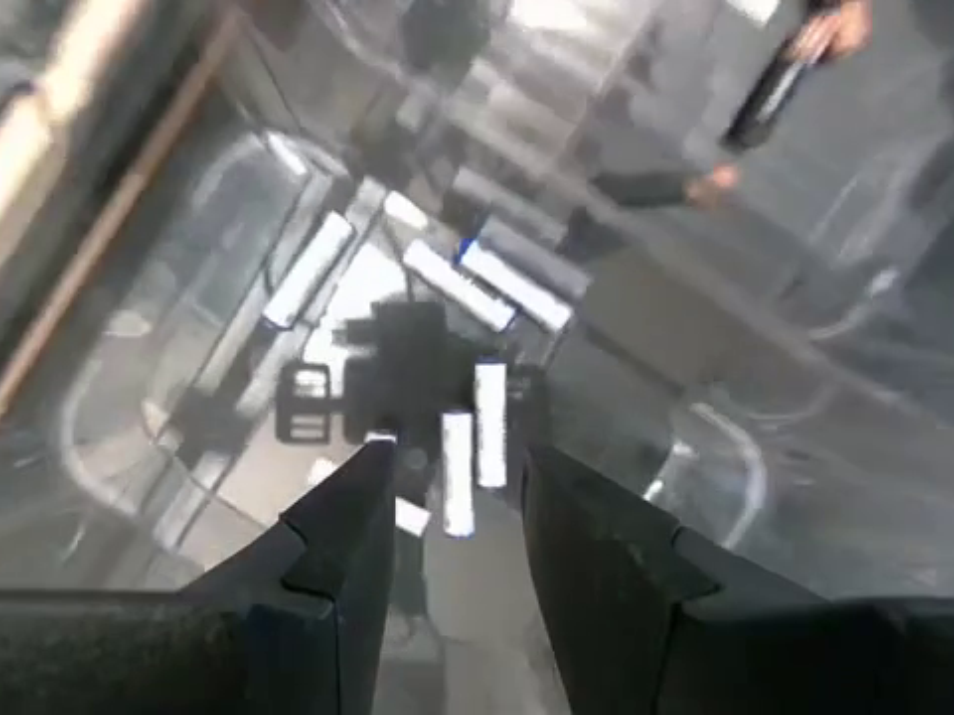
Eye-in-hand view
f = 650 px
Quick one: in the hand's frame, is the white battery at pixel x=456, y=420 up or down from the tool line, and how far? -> Shift 3.4 cm down.
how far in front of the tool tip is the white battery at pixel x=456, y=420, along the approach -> I'd say 9.6 cm.
